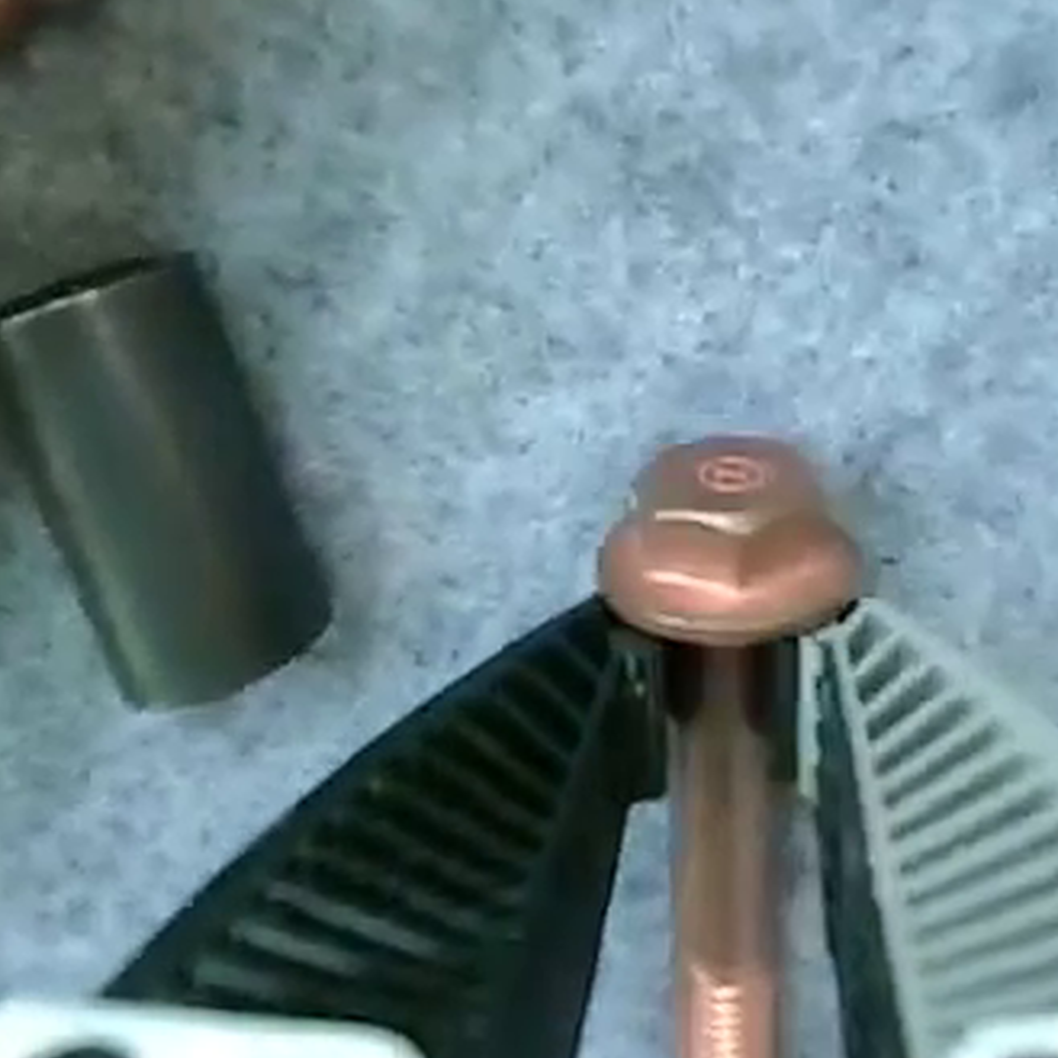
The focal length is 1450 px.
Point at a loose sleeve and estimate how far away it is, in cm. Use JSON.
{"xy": [159, 471], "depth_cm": 10.5}
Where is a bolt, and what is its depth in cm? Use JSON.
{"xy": [731, 548], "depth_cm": 10.7}
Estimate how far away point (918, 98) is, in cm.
10.3
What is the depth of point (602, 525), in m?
0.12
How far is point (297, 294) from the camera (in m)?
0.11
